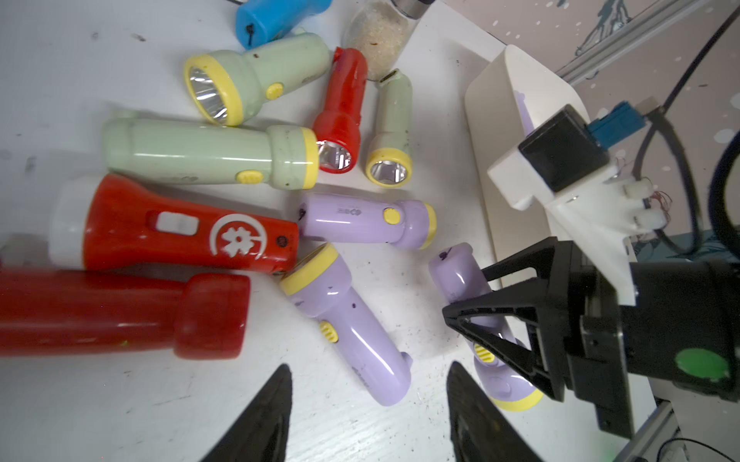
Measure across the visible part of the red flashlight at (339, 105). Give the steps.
Physical size ≈ 12.0 cm
Opposite edges: (332, 173), (345, 49)
Apparent size = √((345 - 332)² + (173 - 49)²) = 125 px
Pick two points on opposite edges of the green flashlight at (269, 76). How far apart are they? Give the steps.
Physical size ≈ 12.2 cm
Opposite edges: (192, 97), (331, 61)
Apparent size = √((331 - 192)² + (97 - 61)²) = 144 px
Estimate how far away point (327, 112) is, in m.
0.218
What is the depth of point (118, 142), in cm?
14.1
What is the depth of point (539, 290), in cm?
14.8
